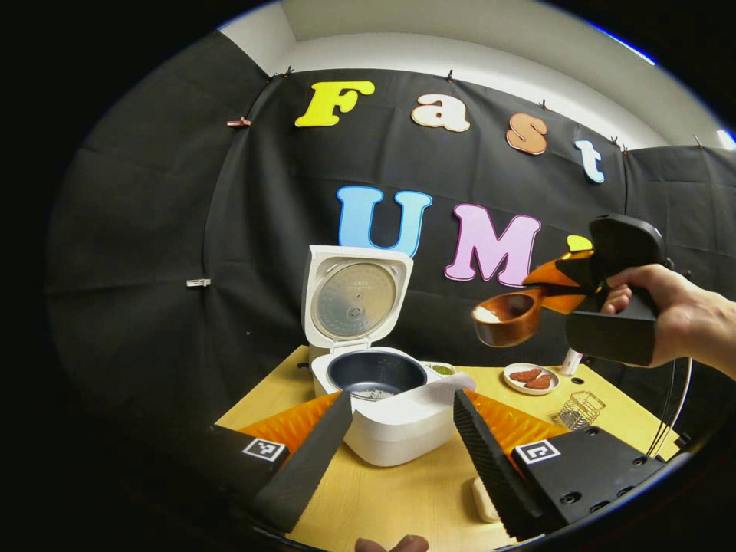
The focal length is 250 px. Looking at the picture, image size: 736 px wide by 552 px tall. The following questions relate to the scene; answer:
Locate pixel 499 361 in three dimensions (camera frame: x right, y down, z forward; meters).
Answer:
(0.509, 0.387, 0.811)

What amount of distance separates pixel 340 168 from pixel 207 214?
54.1 cm

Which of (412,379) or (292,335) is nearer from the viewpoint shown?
(412,379)

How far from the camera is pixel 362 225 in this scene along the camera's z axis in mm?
813

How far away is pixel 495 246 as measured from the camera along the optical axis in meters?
0.782

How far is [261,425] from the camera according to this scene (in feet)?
0.305

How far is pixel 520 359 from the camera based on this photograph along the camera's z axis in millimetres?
800

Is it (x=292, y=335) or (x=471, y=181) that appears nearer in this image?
(x=471, y=181)

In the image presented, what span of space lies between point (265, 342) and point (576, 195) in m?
1.452

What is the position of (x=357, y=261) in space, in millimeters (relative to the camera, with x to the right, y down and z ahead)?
(-21, -31, 479)

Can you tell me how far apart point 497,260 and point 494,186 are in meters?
0.315

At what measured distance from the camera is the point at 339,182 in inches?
31.63

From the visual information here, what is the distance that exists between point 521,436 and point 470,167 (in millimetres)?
927

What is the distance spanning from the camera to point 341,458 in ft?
1.063

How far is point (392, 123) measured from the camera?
0.766 metres

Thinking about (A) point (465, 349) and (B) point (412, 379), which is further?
(A) point (465, 349)

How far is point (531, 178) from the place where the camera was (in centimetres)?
73.4
